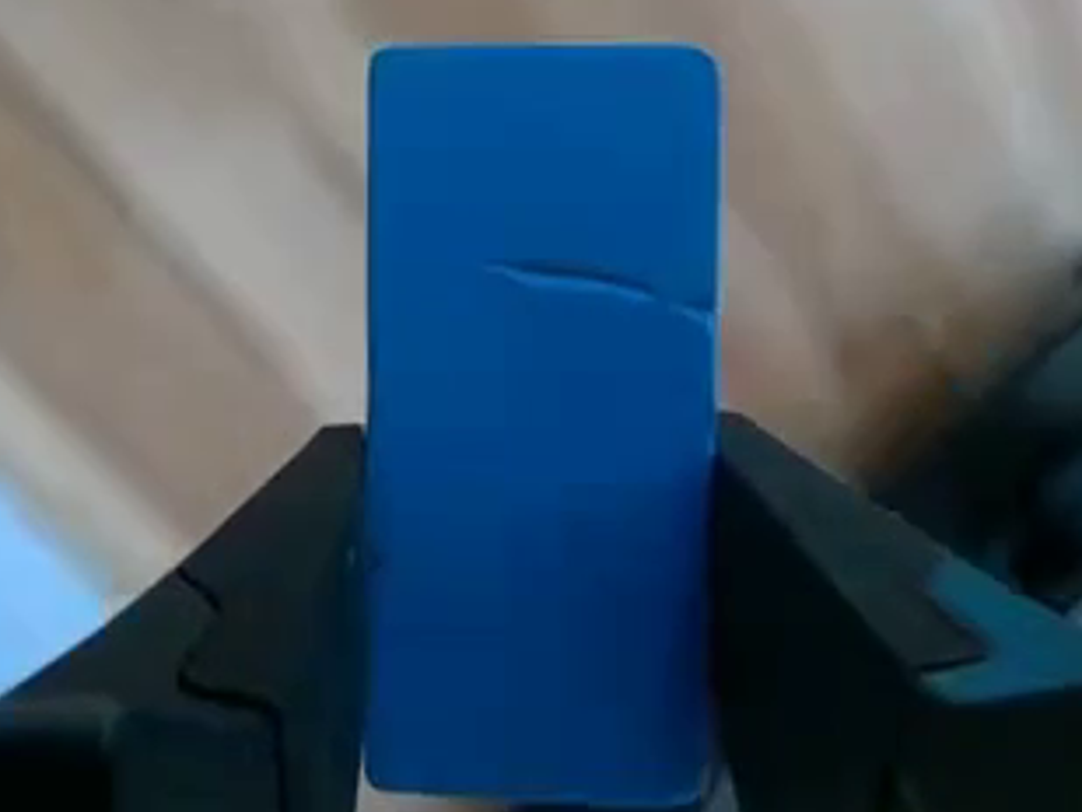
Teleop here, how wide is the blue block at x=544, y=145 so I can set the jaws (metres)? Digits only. 0.028
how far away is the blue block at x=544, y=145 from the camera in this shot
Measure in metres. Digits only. 0.091
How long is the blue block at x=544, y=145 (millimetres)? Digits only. 61
